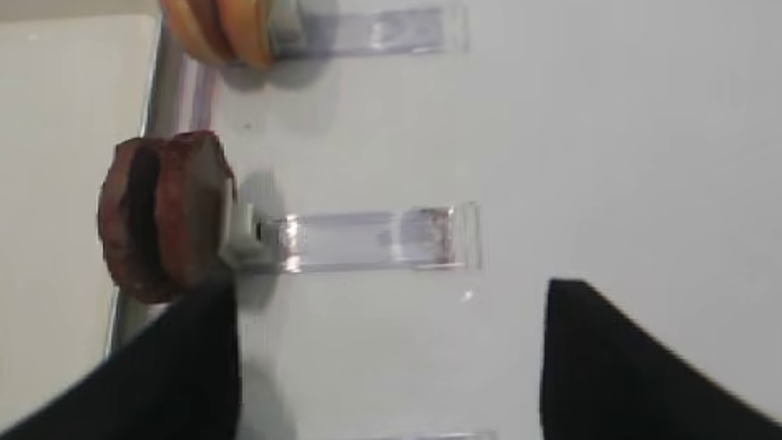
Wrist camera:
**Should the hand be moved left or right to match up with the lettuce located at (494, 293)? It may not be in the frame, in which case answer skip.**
skip

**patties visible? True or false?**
True

